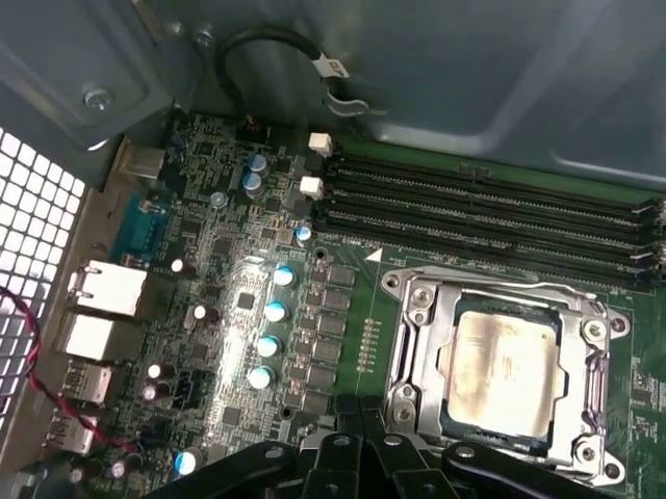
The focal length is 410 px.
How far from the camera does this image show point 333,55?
0.146 meters

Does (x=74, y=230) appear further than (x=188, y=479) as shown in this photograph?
Yes

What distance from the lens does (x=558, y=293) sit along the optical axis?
169mm

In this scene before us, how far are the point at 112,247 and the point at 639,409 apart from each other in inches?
8.64

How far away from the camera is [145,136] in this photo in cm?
17.2

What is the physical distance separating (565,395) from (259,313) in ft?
0.407

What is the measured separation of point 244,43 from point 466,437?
16.4cm

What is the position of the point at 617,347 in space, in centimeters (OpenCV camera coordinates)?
(11.7, 3.8, 16.7)

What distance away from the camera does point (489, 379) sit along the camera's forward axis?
158mm

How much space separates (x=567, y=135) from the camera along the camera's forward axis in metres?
0.160

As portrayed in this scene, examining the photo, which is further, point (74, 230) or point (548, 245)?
point (548, 245)

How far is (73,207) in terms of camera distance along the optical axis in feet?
0.467

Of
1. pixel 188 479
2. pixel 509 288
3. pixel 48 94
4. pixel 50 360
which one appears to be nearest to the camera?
pixel 188 479

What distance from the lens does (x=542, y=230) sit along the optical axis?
177mm

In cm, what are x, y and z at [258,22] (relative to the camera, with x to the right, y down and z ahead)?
(-2.4, -7.6, 13.5)

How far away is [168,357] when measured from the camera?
169mm

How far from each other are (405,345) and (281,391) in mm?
53
